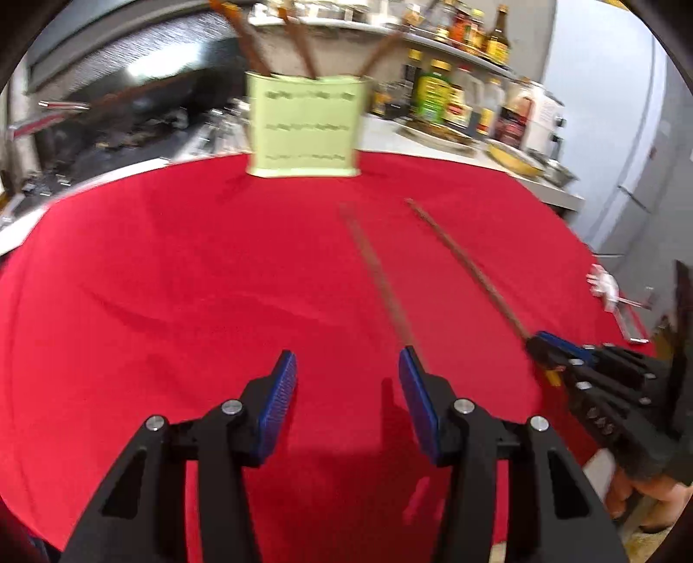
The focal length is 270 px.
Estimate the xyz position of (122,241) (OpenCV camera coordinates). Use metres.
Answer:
(-0.233, -0.052, 0.203)

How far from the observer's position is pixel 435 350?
17.0cm

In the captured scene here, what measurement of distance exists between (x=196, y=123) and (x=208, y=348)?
0.65 metres

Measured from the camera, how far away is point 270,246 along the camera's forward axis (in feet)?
0.72

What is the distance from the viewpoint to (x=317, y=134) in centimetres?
28.0

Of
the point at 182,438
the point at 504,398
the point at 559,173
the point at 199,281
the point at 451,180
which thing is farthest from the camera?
the point at 559,173

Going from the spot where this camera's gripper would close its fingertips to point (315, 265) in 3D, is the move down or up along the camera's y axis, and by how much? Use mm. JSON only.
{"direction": "up", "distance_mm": 56}

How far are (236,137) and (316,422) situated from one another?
1.719 feet

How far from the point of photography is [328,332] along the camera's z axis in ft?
0.56

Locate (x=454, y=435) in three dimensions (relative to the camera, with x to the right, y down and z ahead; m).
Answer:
(0.032, 0.043, 0.067)

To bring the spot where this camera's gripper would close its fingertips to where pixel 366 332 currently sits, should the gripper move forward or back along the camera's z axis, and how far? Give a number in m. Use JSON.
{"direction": "forward", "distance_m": 0.043}

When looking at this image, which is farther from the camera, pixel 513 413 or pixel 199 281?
pixel 199 281

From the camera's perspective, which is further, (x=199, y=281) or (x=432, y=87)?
(x=432, y=87)

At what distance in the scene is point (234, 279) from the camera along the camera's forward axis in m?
0.19

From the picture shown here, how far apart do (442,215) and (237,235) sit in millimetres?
225

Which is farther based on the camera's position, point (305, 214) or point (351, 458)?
point (305, 214)

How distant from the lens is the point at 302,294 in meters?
0.19

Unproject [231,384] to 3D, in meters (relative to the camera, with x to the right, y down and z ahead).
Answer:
(-0.066, 0.053, 0.138)

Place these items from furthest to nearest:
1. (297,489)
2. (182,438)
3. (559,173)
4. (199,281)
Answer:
1. (559,173)
2. (199,281)
3. (297,489)
4. (182,438)

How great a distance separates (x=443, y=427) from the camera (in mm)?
70

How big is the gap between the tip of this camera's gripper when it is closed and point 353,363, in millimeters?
29

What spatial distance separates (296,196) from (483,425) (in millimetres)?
275

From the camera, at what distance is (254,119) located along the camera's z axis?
25.5 centimetres

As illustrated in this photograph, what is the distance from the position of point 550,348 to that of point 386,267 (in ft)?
0.49

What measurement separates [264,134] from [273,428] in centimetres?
30.8

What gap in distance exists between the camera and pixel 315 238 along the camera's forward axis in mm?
232

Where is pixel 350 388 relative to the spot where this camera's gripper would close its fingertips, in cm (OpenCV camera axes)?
(0.3, 2.1, 1.6)
